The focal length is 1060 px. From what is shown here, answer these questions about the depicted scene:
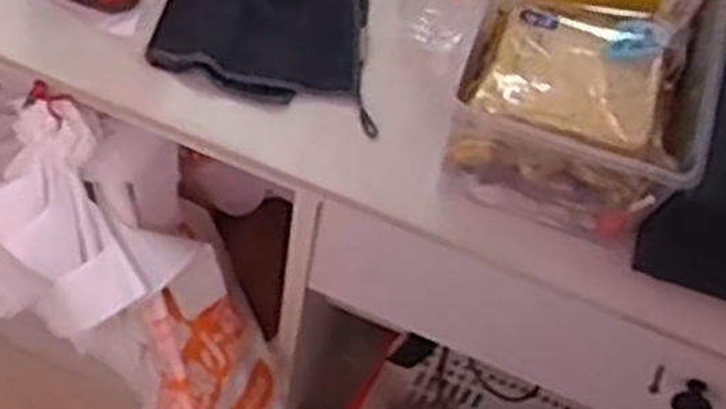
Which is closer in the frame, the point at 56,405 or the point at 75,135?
the point at 75,135

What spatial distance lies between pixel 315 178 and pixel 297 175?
0.012 metres

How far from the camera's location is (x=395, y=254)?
2.478 feet

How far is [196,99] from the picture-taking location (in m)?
0.729

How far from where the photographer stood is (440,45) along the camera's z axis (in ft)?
2.507

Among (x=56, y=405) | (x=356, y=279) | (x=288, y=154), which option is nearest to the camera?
(x=288, y=154)

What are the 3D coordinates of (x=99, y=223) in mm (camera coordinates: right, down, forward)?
(-197, 14, 783)

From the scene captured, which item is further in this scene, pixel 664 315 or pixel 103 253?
pixel 103 253

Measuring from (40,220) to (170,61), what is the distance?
159mm

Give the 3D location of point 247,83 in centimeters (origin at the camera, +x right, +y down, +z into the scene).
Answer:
(-8.0, -8.4, 73.2)

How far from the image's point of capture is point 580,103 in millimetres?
659

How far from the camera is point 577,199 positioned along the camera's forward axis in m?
0.683

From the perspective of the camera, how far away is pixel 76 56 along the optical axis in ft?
2.410

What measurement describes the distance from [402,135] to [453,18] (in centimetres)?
9.8

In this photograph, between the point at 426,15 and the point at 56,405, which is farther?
the point at 56,405

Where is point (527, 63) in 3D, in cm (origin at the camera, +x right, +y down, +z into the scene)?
(10.4, -9.0, 68.1)

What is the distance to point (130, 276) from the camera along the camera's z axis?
795 millimetres

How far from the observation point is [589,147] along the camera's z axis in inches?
24.41

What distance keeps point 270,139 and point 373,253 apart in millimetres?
116

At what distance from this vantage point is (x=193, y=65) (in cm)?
72.7

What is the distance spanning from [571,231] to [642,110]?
0.324 ft

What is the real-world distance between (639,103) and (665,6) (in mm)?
98

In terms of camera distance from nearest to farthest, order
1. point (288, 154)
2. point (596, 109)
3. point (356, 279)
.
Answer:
point (596, 109) → point (288, 154) → point (356, 279)
